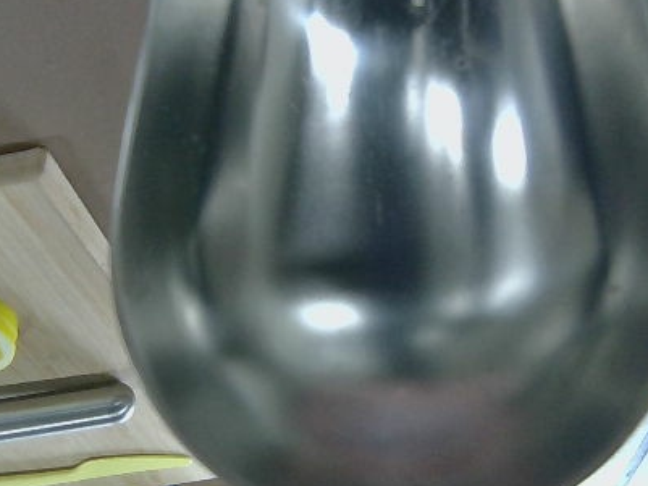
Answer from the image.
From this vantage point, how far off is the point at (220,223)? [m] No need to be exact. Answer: Its depth is about 0.13m.
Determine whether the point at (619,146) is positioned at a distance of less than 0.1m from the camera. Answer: No.
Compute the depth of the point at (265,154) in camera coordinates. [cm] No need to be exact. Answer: Maybe 13cm.
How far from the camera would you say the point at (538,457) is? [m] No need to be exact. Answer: It's roughly 0.13m from the lens.
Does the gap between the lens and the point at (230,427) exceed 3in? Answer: Yes.
